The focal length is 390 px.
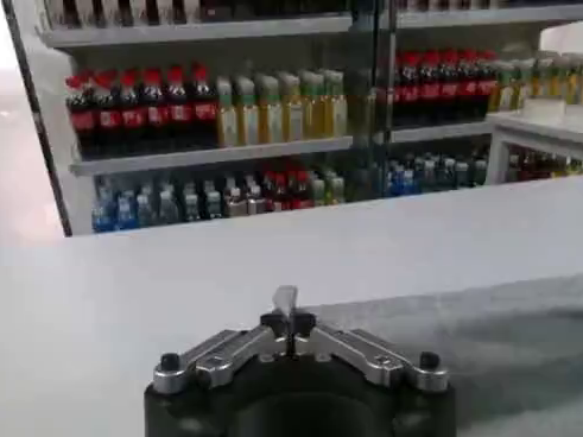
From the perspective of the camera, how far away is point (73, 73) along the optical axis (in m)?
1.327

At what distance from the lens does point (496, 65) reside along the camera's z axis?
1.420 meters

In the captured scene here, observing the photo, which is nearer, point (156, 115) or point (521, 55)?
point (156, 115)

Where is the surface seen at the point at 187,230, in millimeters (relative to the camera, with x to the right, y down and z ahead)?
(-133, 16, 491)

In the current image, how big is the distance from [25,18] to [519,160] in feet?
5.439

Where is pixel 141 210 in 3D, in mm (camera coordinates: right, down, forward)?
(-471, -24, 1201)

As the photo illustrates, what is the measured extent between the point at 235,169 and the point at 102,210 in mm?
498

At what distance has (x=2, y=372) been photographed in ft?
0.884

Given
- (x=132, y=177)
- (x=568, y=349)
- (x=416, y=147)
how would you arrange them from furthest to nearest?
1. (x=416, y=147)
2. (x=132, y=177)
3. (x=568, y=349)

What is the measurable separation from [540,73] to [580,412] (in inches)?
60.40

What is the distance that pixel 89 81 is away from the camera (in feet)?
3.702

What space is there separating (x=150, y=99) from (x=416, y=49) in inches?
41.73

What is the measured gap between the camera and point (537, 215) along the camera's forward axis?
50.5 centimetres

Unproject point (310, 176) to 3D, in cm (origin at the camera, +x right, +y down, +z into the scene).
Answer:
(6.6, -15.1, 142.5)

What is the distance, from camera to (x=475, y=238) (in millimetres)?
455

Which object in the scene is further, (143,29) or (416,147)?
(416,147)

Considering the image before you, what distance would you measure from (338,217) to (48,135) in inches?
35.41

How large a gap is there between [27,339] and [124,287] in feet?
0.300

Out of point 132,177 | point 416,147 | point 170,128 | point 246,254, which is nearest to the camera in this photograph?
point 246,254

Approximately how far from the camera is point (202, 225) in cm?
50.5

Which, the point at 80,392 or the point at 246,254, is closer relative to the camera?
the point at 80,392

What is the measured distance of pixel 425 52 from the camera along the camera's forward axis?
1362 mm

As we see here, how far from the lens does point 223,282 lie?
1.247ft
